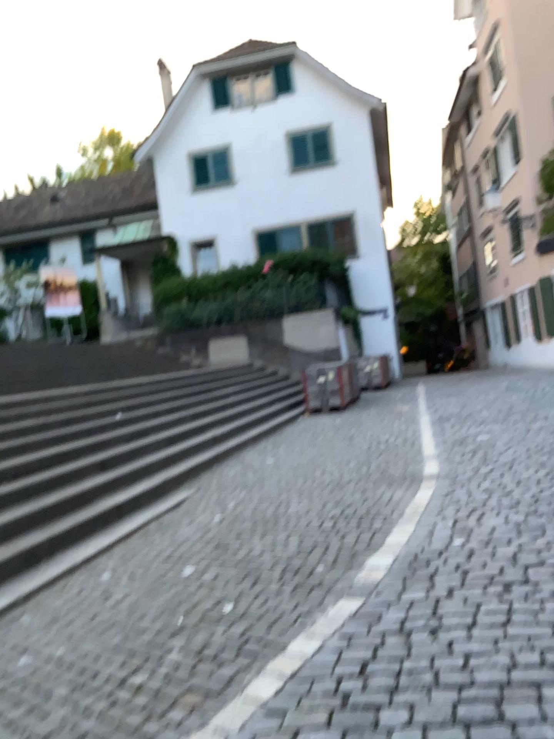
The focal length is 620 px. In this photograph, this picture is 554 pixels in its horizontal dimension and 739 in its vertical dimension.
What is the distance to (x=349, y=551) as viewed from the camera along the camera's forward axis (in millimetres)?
4141

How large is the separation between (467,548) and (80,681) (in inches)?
90.1

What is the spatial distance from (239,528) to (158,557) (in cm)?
76

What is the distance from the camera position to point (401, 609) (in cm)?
315

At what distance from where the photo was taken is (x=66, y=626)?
343 cm

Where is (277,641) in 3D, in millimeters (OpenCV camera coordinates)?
(6, 1350, 3002)

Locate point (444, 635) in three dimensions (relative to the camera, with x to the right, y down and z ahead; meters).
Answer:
(0.76, 1.23, 2.80)

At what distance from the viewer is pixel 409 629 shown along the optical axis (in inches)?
114

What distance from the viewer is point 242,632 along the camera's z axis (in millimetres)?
3154

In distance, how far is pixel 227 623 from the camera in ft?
10.7

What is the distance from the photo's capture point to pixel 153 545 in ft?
15.4

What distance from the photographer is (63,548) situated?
179 inches

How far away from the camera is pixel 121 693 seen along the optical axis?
8.82ft

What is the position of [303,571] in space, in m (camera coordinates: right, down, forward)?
(0.17, 1.32, 3.90)
